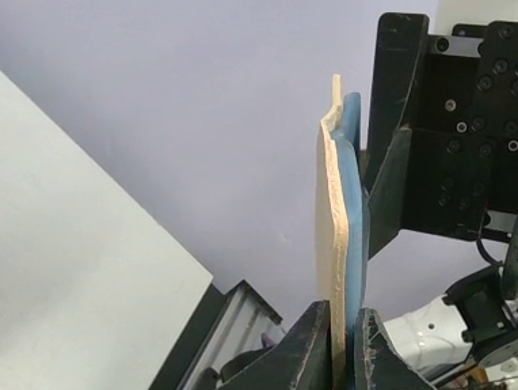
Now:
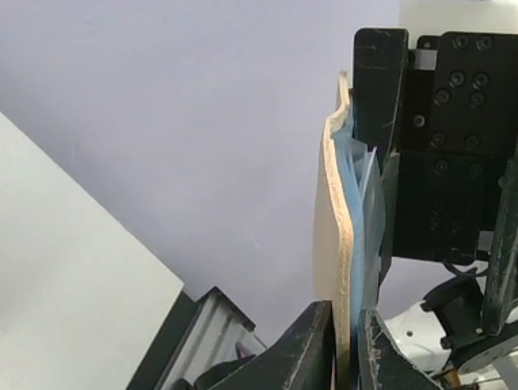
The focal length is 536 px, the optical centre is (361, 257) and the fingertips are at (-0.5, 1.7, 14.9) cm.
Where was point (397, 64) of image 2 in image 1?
[415, 46]
